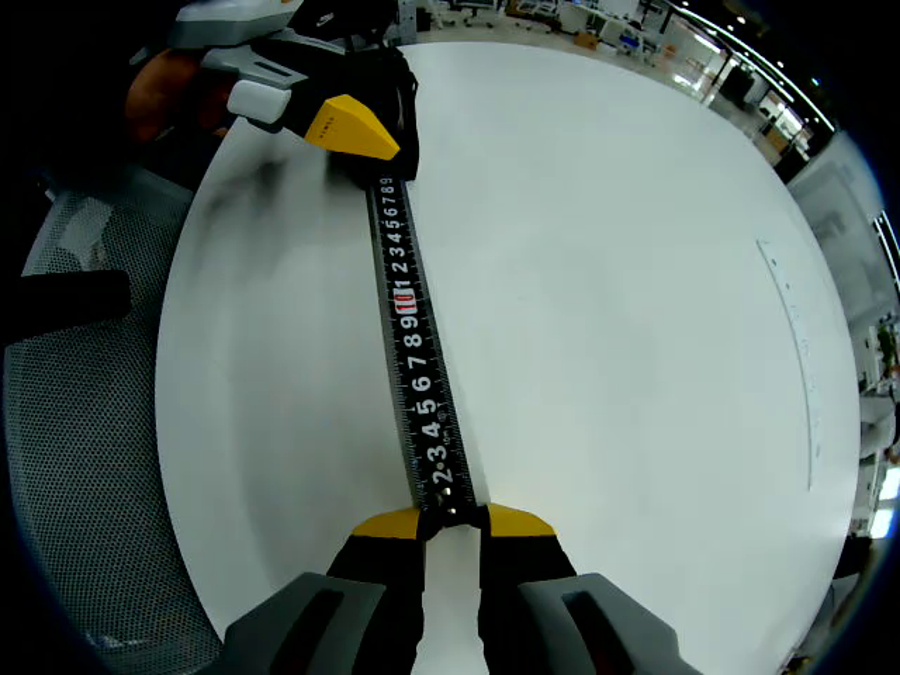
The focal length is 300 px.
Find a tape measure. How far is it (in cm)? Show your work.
Position in the image: (419, 386)
Endpoints: (388, 358), (438, 346)
Apparent size = √((438 - 388)² + (358 - 346)²) = 51 px
True size ≈ 2.2 cm
Distance = focal length × true size / apparent size = 300 × 2.2 / 51 = 12.9 cm
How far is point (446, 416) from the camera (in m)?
0.117
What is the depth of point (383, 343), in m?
0.145
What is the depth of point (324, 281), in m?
0.153
